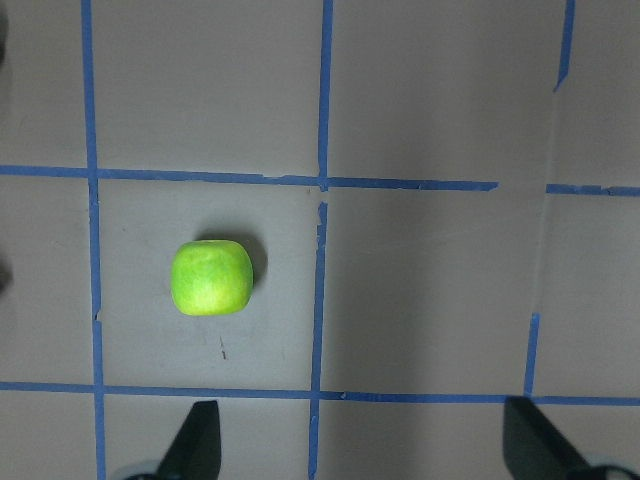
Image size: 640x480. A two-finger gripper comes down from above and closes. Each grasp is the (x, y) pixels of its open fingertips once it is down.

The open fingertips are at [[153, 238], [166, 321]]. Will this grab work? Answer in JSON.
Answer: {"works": false, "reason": "misses"}

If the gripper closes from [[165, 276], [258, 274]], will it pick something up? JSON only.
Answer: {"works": true}

